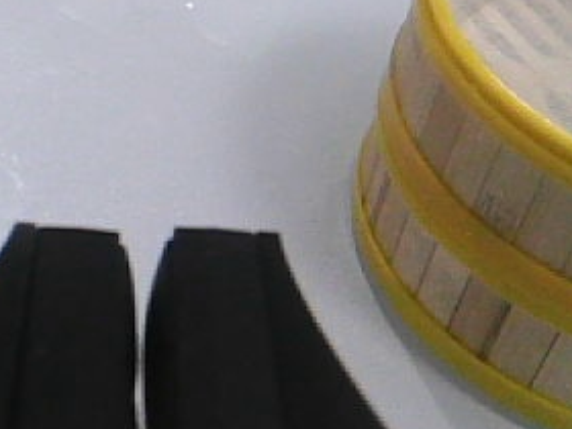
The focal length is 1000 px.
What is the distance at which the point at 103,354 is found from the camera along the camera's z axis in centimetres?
9.3

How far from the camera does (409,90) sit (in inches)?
15.89

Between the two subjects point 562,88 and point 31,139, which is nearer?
point 562,88

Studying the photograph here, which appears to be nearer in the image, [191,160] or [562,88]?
[562,88]

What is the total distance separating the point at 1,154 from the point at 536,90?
0.240 meters

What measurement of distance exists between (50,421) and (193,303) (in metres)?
0.022

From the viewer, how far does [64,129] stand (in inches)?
19.12

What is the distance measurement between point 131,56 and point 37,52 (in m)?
0.051

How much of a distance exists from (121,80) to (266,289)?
42.7cm

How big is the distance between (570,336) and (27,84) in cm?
28.1

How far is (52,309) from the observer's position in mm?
98

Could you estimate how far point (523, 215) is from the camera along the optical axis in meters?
0.366

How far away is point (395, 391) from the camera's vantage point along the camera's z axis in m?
0.422

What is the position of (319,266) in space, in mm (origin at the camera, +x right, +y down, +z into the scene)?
(14, 22, 457)

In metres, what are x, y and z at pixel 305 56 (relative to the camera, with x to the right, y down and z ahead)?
(0.011, -0.087, 0.557)

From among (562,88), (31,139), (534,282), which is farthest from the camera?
(31,139)

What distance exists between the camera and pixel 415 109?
0.400 metres

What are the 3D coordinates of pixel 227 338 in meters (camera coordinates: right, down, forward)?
(-0.006, 0.011, 0.097)

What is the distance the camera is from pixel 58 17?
1.789 feet

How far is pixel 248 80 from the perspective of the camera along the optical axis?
53.4 cm

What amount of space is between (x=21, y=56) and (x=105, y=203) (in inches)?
4.51

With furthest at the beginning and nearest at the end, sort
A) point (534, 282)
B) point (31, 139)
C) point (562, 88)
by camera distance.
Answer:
point (31, 139) > point (562, 88) > point (534, 282)

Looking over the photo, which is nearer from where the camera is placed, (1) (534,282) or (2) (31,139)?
(1) (534,282)
